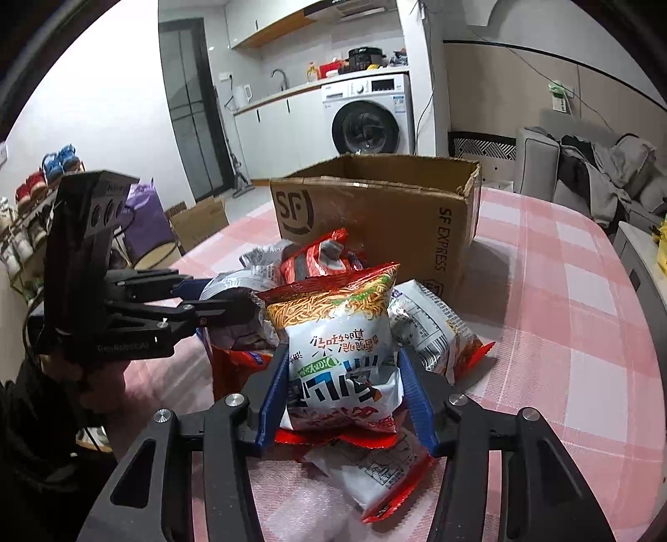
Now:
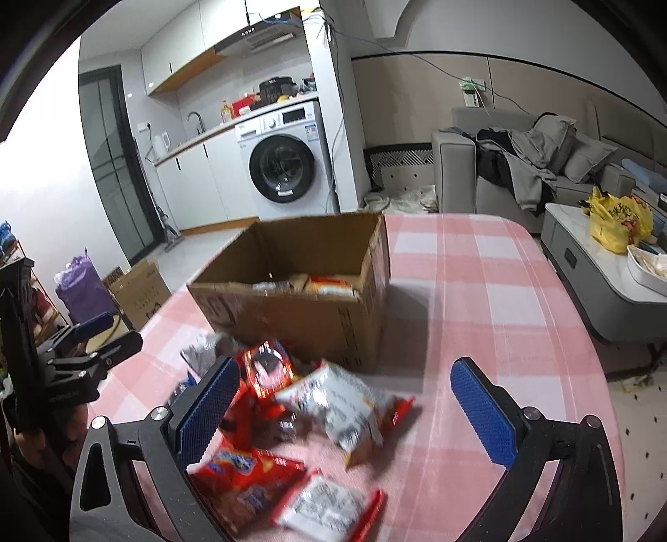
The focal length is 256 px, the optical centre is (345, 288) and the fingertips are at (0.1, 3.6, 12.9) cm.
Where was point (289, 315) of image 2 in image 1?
[380, 217]
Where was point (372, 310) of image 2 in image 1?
[466, 238]
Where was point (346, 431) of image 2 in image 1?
[424, 351]
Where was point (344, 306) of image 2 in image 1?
[448, 206]
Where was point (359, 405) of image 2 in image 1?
[443, 326]
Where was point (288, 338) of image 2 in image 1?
[365, 252]
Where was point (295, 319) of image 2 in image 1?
[384, 225]
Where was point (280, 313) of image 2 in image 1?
[370, 213]
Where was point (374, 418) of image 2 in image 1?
[454, 347]
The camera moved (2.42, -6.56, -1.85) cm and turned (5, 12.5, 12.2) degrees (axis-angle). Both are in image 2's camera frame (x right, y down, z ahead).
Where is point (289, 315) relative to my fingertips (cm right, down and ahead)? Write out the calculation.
In image 1: (380, 217)
Lens distortion: small
With the camera's turn undone = (380, 217) rotated by (-5, -12.5, -12.2) degrees = (311, 241)
Shift in y = 241 − 315 = -74 px
Pixels from centre = 241 − 288 = -47 px
Depth = (focal length × move down − pixels from centre × move ahead) ÷ shift = (256 × (-6.56) − (-47) × (-1.85)) ÷ (-74) = (-1679.36 − 86.95) ÷ (-74) = -1766.31 ÷ (-74) = 23.9 cm
Right of the camera = (x − centre x) × depth ÷ focal length = (289 − 345) × 23.9 ÷ 256 = -5.2 cm
Down from the camera = (y − centre y) × depth ÷ focal length = (315 − 288) × 23.9 ÷ 256 = 2.5 cm
Offset = (right, down, depth) − fingertips = (-5.2, 2.5, 23.9) − (0.1, 3.6, 12.9) = (-5.3, -1.1, 11.0) cm
Between the fingers? no
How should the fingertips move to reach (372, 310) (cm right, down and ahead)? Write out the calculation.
In image 1: (466, 238)
Lens distortion: too large to triangulate
Depth ≈ 25.3 cm
Right of the camera = (x − centre x) × depth ÷ focal length = (372 − 345) × 25.3 ÷ 256 = 2.7 cm
Down from the camera = (y − centre y) × depth ÷ focal length = (310 − 288) × 25.3 ÷ 256 = 2.2 cm
Offset = (right, down, depth) − fingertips = (2.7, 2.2, 25.3) − (0.1, 3.6, 12.9) = (2.6, -1.4, 12.4) cm
Between the fingers? no
